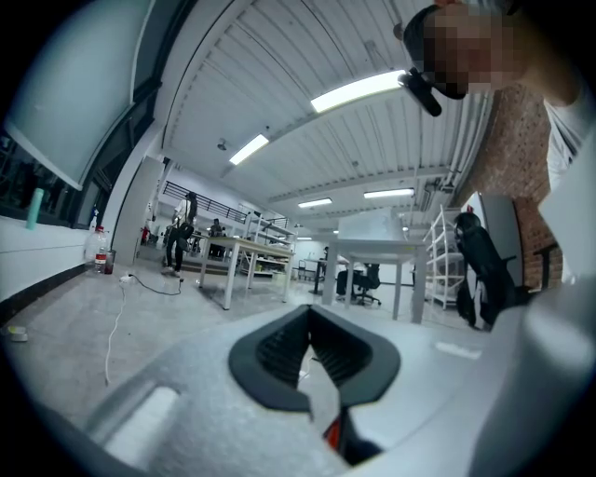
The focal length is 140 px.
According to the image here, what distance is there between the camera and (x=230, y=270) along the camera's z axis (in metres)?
1.220

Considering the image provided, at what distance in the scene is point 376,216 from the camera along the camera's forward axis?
85.6cm

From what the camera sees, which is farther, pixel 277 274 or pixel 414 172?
pixel 277 274

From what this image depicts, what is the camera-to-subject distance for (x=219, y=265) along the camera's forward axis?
296.6 cm

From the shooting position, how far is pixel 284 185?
12.424ft

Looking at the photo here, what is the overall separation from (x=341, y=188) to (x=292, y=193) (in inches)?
58.68

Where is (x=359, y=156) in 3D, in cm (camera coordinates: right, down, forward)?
(107.7, -153.8, 240.9)

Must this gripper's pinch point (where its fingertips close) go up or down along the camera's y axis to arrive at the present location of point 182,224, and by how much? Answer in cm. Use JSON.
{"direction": "up", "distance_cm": 24.5}

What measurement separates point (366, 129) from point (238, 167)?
2.892 meters

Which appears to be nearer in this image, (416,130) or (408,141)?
(416,130)

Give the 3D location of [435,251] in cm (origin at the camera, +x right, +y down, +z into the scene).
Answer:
(290.3, 32.4, 244.5)

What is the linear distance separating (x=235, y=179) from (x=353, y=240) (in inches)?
158.44

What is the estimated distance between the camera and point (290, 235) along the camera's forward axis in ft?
14.353

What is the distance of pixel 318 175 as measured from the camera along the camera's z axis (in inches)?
125.76

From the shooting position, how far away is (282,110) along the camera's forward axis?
1678 mm

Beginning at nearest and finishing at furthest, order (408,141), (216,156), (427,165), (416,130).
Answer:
(416,130) → (408,141) → (427,165) → (216,156)

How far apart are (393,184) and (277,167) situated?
2.783 meters

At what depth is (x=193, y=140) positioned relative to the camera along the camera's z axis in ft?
7.145

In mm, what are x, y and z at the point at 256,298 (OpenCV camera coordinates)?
(-636, 835, 1749)

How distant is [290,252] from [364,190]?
2.755 metres

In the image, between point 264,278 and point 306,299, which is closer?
point 306,299

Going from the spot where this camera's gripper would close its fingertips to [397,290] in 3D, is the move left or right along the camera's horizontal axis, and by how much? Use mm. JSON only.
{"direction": "right", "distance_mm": 849}

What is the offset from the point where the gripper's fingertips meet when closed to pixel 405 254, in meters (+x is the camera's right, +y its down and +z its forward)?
(0.522, 0.043, 0.532)

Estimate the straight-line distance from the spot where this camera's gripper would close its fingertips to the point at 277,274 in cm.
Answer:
441.6

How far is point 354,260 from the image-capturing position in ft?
4.495

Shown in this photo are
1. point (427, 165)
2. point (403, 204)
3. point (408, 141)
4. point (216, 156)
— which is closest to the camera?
point (408, 141)

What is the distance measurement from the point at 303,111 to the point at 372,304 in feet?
11.011
